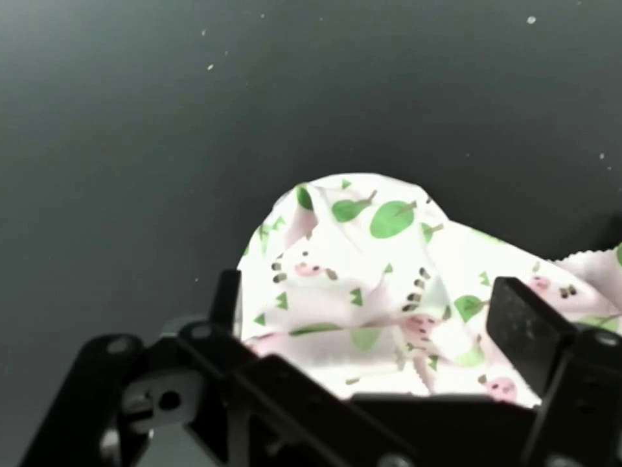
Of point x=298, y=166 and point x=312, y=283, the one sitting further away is point x=298, y=166.
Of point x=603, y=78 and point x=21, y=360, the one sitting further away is point x=21, y=360.
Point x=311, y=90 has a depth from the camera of 193 mm.
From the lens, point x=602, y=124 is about 192 mm away.
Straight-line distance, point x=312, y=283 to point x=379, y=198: 43 mm.
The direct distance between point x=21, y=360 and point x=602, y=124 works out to 294 mm.
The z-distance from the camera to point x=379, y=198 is 187 mm.
